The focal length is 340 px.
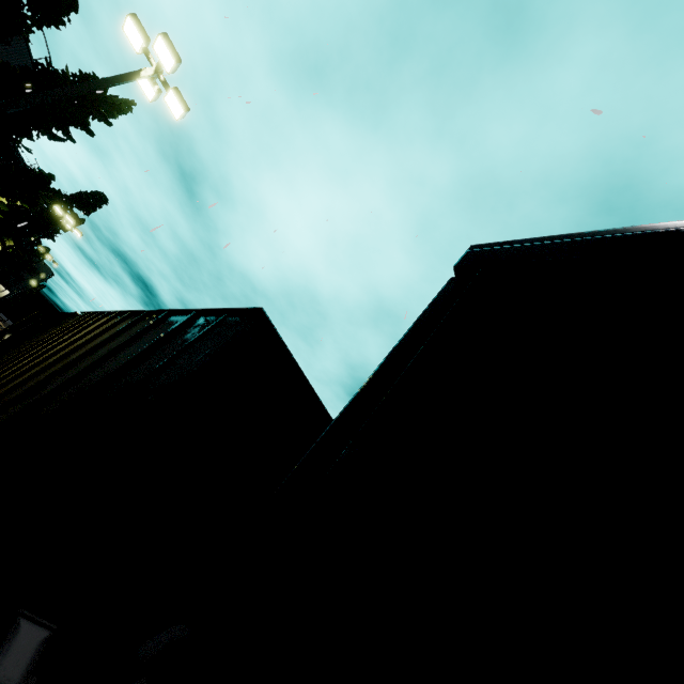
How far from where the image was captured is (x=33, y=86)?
53.6ft

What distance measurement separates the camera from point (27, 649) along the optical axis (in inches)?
83.2

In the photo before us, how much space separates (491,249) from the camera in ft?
6.82

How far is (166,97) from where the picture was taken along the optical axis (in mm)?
10445

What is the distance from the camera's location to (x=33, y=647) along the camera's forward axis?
2146 mm

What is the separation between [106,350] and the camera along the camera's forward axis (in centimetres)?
531

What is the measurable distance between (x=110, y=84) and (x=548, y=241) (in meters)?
12.3

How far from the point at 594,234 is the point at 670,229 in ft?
0.93

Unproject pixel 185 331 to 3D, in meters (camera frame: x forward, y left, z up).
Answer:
(4.18, 1.91, 0.12)

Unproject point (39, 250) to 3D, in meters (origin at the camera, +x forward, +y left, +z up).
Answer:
(64.75, 57.36, 17.30)

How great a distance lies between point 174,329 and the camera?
4.23 meters

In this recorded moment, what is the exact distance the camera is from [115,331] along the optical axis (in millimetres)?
5781

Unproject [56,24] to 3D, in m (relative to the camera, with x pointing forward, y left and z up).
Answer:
(13.48, 11.27, 12.54)

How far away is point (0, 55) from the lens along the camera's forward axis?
67.6 feet
